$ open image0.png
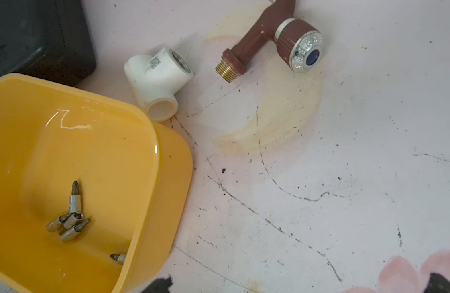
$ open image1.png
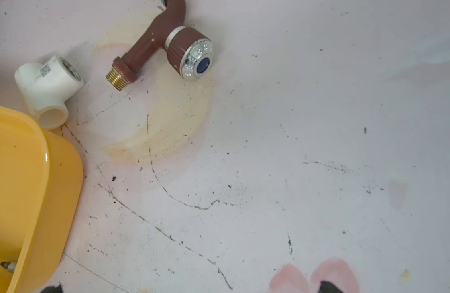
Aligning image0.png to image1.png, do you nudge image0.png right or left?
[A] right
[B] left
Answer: [B] left
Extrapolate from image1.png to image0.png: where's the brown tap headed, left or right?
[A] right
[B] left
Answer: [A] right
